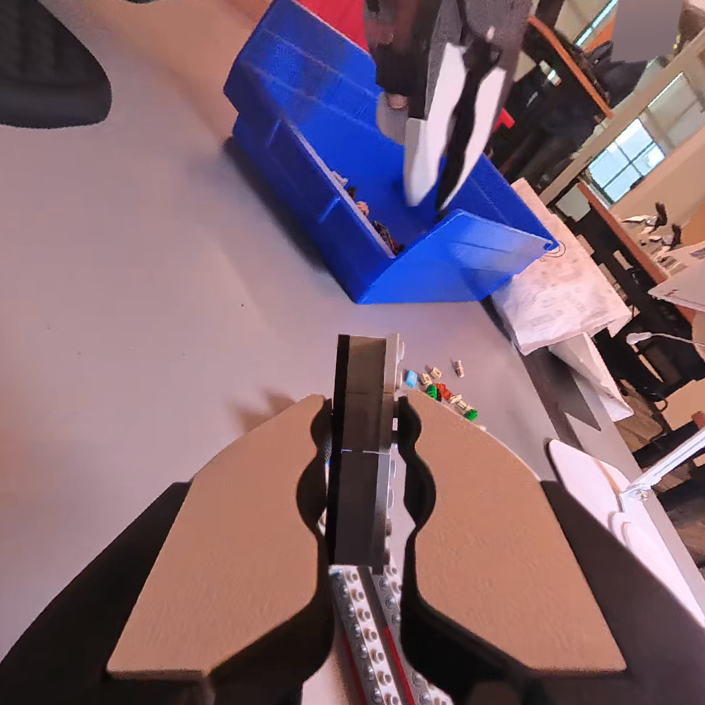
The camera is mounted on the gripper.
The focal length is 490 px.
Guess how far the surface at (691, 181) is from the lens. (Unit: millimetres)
Roughly 4660 mm.
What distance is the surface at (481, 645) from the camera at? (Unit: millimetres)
It's 60 mm away.
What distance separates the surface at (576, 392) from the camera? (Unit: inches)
I'd estimate 24.0 in.
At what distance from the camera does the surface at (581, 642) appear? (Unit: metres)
It's about 0.059 m away.
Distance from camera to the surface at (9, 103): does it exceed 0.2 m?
Yes
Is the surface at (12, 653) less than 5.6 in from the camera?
Yes
